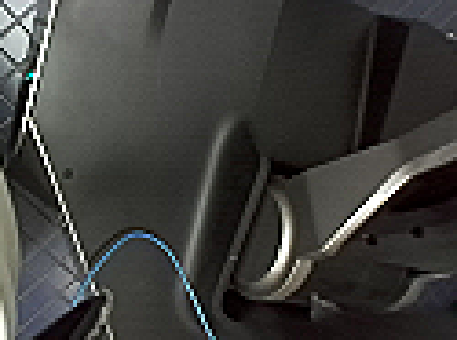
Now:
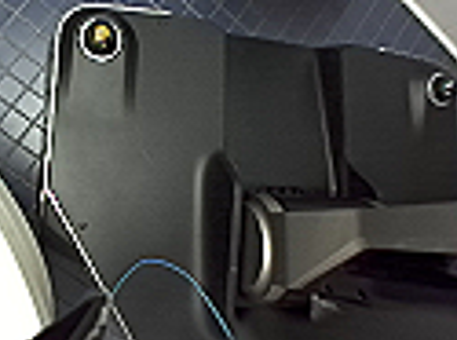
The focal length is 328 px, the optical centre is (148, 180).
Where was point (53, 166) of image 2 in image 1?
[40, 88]
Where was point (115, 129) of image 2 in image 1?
[130, 58]
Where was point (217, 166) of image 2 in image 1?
[243, 135]
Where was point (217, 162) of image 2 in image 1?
[244, 131]
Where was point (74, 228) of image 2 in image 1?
[56, 174]
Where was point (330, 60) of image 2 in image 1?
[394, 34]
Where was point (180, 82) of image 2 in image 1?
[225, 15]
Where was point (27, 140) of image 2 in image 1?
[6, 42]
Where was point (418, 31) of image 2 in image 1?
out of view
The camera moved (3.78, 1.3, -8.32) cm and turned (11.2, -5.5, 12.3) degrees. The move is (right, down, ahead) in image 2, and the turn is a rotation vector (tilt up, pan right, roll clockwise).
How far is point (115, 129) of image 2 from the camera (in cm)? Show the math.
Match in image 1: (130, 58)
Lens distortion: small
Corrected for the turn = (130, 58) rotated by (-11.2, 5.5, -12.3) degrees = (144, 130)
Disparity in x = 144 - 115 = 29 px
Pixels from centre = 144 - 148 = -4 px
Depth = (focal length * move right - pixels from centre * move ahead) / disparity = (328 * 3.78 - (-4) * (-8.32)) / 29 = (1239.84 - 33.28) / 29 = 1206.56 / 29 = 41.6 cm
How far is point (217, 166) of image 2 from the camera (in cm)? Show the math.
Match in image 1: (243, 135)
Lens distortion: small
Corrected for the turn = (243, 135) rotated by (-11.2, 5.5, -12.3) degrees = (271, 176)
Disparity in x = 271 - 217 = 54 px
Pixels from centre = 271 - 148 = 123 px
Depth = (focal length * move right - pixels from centre * move ahead) / disparity = (328 * 3.78 - 123 * (-8.32)) / 54 = (1239.84 - (-1023.36)) / 54 = 2263.2 / 54 = 41.9 cm
